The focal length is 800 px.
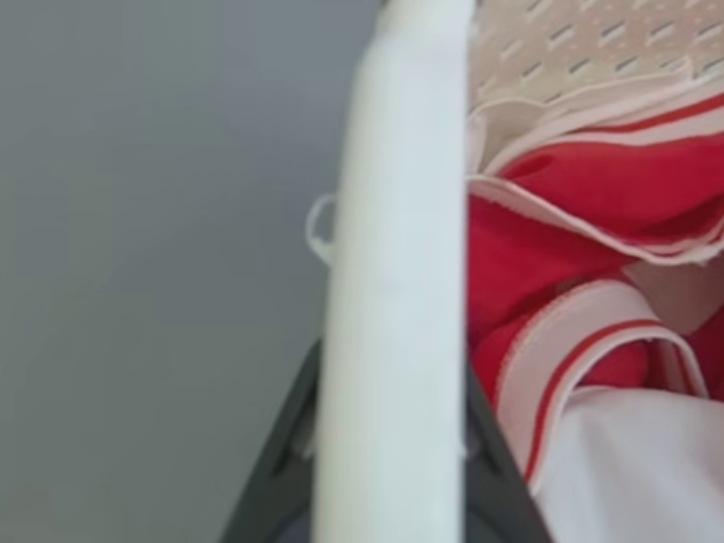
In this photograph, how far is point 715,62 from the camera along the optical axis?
0.199 meters

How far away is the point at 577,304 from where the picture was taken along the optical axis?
190 mm

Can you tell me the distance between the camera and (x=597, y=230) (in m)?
0.192

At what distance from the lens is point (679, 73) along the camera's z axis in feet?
0.641

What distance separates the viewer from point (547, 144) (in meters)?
0.186
